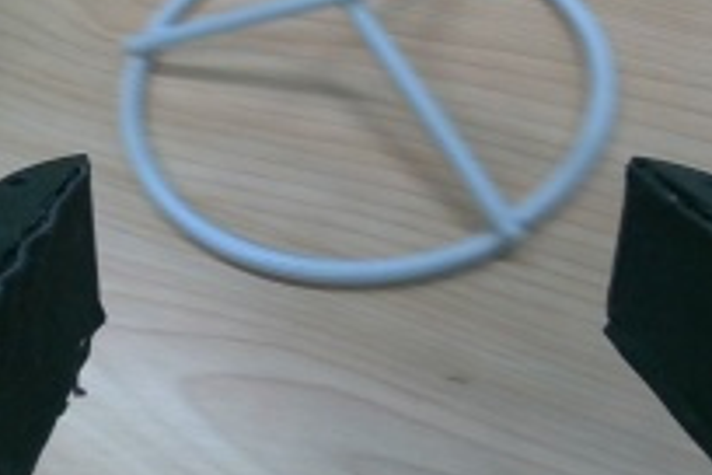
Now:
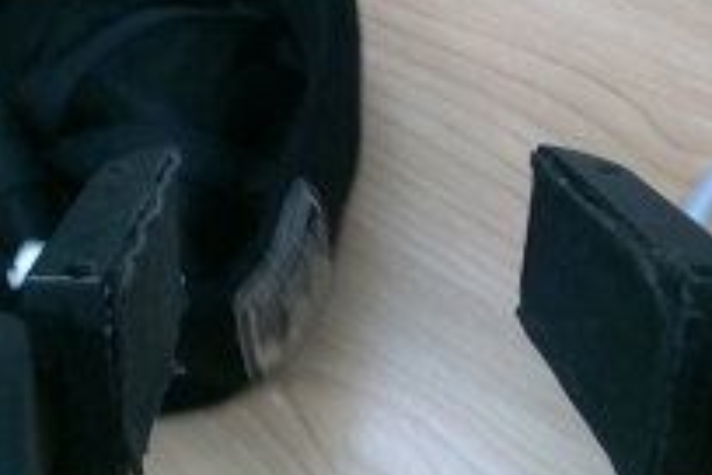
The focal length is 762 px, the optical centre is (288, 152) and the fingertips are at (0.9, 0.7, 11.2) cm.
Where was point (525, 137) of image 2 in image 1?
[43, 0]
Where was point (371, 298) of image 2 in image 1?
out of view
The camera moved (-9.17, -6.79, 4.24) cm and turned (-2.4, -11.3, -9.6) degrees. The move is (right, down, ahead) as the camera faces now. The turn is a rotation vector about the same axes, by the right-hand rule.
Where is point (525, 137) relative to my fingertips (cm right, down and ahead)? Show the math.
Same point in image 1: (43, 0)
Lens distortion: small
Without the rotation = (43, 0) rotated by (2.4, 11.3, 9.6) degrees = (229, -52)
Shift in x = 229 - 525 = -296 px
Pixels from centre = 229 - 288 = -59 px
Depth = (focal length * move right - pixels from centre * move ahead) / shift = (762 * (-9.17) - (-59) * 4.24) / (-296) = (-6987.54 - (-250.16)) / (-296) = -6737.38 / (-296) = 22.8 cm
Right of the camera = (x - centre x) * depth / focal length = (525 - 288) * 22.8 / 762 = 7.1 cm
Down from the camera = (y - centre y) * depth / focal length = (137 - 152) * 22.8 / 762 = -0.4 cm
Offset = (right, down, depth) - fingertips = (7.1, -0.4, 22.8) - (0.9, 0.7, 11.2) = (6.2, -1.1, 11.6) cm
Would the fingertips close on that exact spot? no
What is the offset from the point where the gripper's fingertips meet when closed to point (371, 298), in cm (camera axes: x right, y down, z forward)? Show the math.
Same point in image 1: out of view, so can't triangulate
Estimated depth: about 20.0 cm
Right of the camera = (x - centre x) * depth / focal length = (371 - 288) * 20.0 / 762 = 2.2 cm
Down from the camera = (y - centre y) * depth / focal length = (298 - 152) * 20.0 / 762 = 3.8 cm
Offset = (right, down, depth) - fingertips = (2.2, 3.8, 20.0) - (0.9, 0.7, 11.2) = (1.3, 3.1, 8.8) cm
Would the fingertips close on that exact spot? no
